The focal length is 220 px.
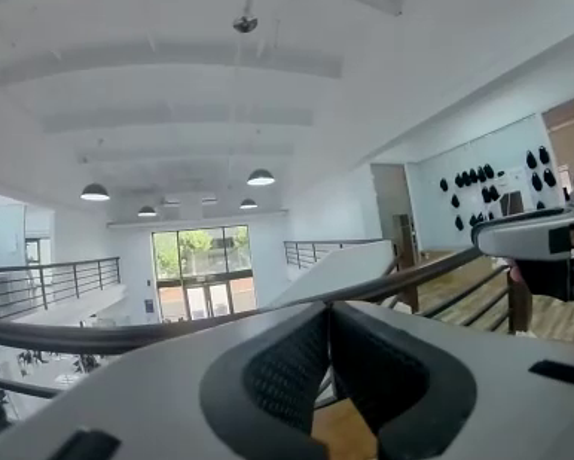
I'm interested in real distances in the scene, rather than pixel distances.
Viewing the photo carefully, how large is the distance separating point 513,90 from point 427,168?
2459 mm

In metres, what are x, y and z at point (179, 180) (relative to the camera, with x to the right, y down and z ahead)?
(-3.071, -1.305, 6.083)

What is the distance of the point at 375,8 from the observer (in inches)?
60.51

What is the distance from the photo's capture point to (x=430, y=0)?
1232 mm

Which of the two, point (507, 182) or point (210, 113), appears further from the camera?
point (210, 113)

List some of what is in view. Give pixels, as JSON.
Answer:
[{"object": "railing", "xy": [101, 340]}]

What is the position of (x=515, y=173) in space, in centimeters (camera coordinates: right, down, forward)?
(328.5, -71.0, 218.6)

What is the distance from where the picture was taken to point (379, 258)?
249.1cm

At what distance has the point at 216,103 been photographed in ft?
11.965

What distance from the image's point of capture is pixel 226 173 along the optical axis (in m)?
6.149

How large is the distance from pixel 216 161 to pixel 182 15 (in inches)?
152.50

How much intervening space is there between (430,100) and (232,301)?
7.002 metres

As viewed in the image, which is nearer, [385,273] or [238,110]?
[385,273]

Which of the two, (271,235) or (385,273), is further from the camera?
(271,235)

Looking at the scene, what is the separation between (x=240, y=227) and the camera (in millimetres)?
6852

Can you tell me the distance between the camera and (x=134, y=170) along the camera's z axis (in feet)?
17.206

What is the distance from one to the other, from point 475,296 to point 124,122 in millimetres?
6366

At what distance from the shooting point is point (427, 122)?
6.309 feet
